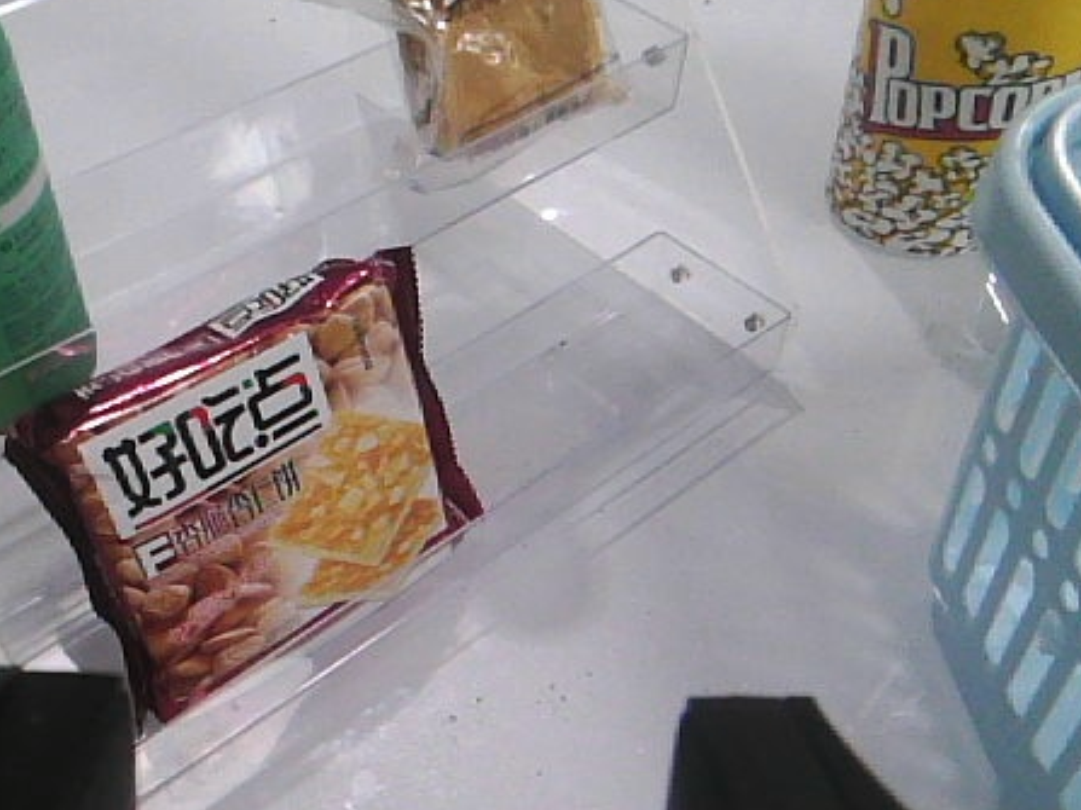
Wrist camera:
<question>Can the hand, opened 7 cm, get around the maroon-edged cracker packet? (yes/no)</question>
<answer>No</answer>
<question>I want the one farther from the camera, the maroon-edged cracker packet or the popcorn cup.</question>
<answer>The popcorn cup is further away.</answer>
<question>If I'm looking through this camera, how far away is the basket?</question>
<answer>34.6 cm or so.</answer>
